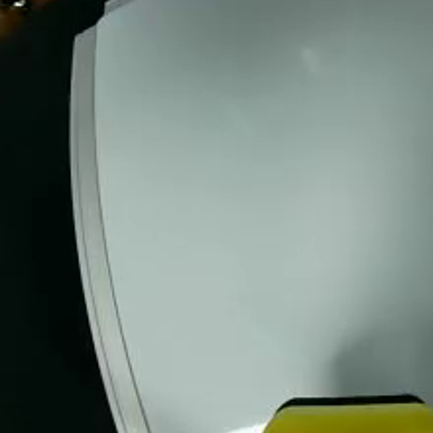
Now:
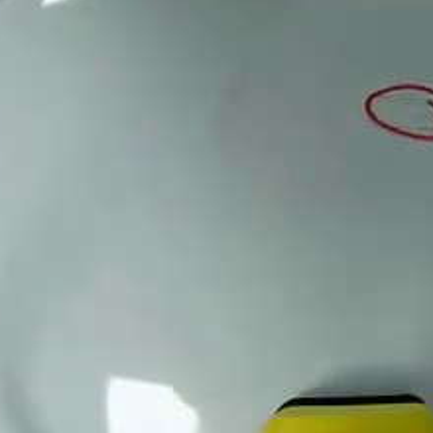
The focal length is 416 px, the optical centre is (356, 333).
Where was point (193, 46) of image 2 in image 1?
out of view
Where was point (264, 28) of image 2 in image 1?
out of view
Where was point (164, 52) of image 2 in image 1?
out of view
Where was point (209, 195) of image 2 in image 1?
out of view
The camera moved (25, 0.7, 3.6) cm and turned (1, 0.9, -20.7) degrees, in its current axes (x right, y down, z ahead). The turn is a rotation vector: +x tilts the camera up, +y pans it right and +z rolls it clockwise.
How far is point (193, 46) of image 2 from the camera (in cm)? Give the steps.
Match in image 1: out of view, so can't triangulate
Depth ≈ 13.6 cm
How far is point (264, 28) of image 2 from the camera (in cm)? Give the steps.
Match in image 1: out of view, so can't triangulate
Depth ≈ 13.7 cm
